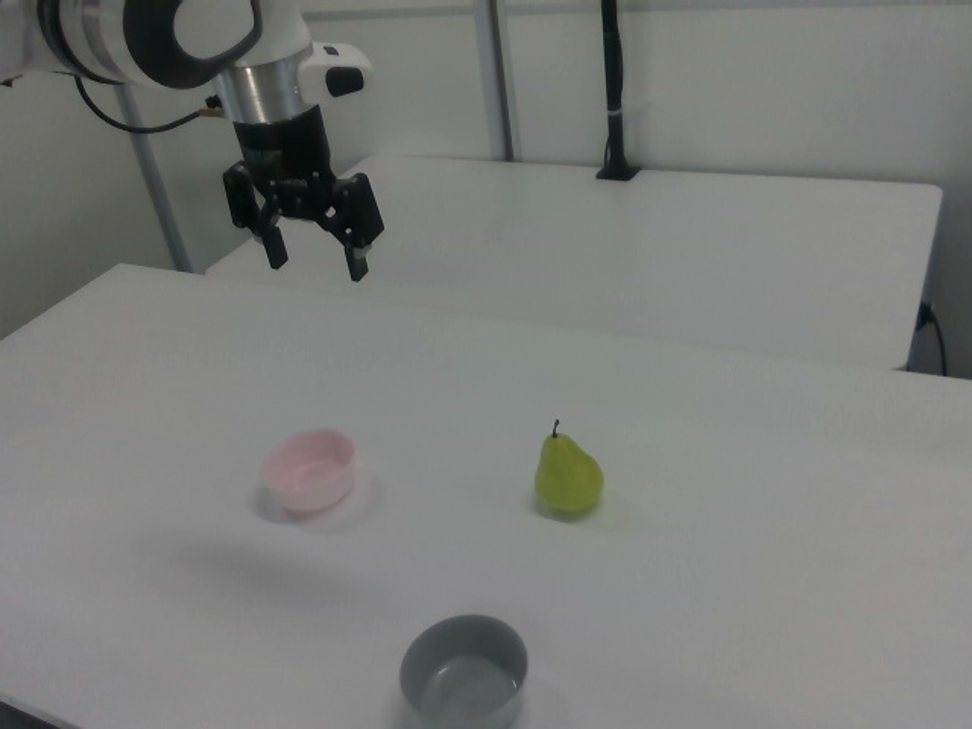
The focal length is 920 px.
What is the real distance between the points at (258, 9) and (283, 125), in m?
0.108
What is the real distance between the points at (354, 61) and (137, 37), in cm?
19.2
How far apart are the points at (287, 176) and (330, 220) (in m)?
0.057
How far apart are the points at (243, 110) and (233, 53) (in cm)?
7.4
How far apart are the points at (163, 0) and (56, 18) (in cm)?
9.6
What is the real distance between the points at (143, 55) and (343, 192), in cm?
21.1
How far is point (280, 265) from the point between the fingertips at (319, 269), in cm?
4.4
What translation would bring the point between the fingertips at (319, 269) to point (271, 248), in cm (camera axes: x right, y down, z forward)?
-4.6, -2.0, -0.4
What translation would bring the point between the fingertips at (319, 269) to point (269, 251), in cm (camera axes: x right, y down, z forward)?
-4.8, -1.7, -0.4
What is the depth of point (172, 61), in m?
0.647
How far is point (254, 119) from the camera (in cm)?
75.6
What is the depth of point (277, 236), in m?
0.898
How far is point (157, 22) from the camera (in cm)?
62.9
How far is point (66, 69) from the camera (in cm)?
70.2
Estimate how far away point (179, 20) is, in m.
0.635
